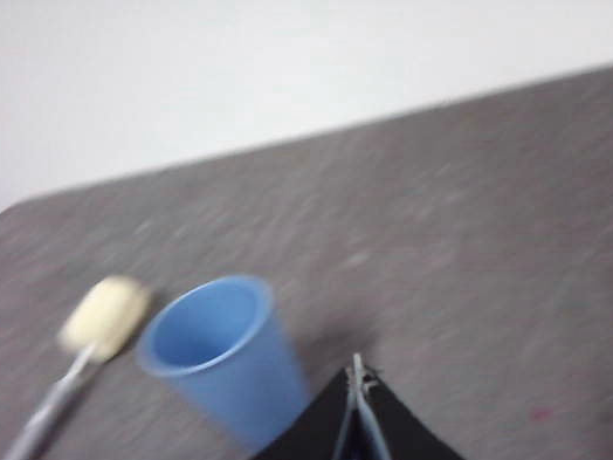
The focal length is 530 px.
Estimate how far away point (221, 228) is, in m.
0.643
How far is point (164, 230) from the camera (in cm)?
68.9
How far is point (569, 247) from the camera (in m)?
0.424
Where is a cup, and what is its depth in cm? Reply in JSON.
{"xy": [215, 344], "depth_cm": 36.9}
